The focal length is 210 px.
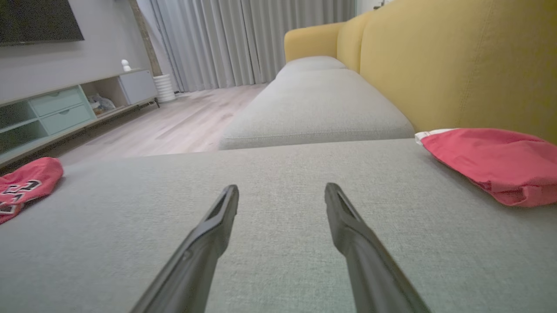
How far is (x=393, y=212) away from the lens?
0.221m

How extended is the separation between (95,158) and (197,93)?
89.87 inches

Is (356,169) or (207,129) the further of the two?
(207,129)

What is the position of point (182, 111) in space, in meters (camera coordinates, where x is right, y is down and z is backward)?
(-1.115, -0.723, -2.465)

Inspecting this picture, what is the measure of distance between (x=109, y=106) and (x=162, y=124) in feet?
2.489

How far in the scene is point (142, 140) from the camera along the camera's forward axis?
1781mm

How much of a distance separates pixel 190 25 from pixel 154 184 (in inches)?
152.14

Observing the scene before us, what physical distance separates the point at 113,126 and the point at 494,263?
9.640 feet

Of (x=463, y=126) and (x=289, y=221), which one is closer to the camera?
(x=289, y=221)

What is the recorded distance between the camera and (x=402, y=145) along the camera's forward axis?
1.202 feet

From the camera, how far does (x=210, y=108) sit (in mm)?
2402

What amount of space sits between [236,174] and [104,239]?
6.91 inches

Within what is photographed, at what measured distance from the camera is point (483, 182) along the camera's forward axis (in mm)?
210

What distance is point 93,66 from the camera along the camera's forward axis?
7.497 feet

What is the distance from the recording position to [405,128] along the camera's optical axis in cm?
54.7

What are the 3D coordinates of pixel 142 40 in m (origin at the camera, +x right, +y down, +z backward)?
(-1.802, -1.780, -2.774)

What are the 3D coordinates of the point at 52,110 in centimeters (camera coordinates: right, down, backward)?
(-180.7, -51.2, -163.1)

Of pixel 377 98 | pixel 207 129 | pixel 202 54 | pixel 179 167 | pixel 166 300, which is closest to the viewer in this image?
pixel 166 300

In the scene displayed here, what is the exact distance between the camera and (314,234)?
0.207 meters

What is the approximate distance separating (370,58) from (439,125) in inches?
30.69

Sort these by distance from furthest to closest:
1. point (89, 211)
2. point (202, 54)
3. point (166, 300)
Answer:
point (202, 54), point (89, 211), point (166, 300)

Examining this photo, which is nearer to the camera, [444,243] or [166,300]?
[166,300]

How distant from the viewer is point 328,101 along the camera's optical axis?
0.685 meters
